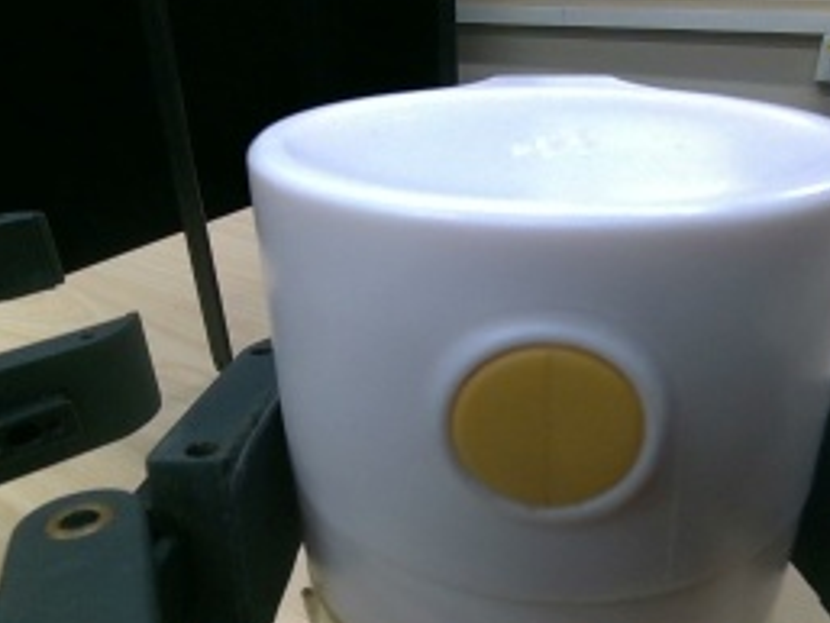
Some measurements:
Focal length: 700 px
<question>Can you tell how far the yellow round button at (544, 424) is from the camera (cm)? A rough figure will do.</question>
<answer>~6 centimeters</answer>
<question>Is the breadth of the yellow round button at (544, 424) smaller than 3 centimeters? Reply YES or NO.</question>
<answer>YES</answer>
